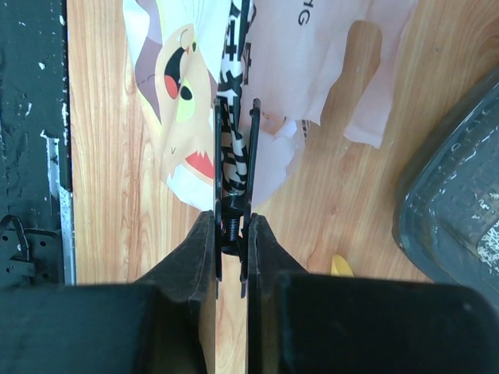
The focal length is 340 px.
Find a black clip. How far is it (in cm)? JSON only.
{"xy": [230, 202], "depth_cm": 14.0}
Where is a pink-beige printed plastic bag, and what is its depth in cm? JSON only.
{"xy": [176, 22], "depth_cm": 18.9}
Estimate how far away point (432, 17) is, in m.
0.273
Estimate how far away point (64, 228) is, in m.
0.357
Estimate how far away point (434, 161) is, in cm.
24.8
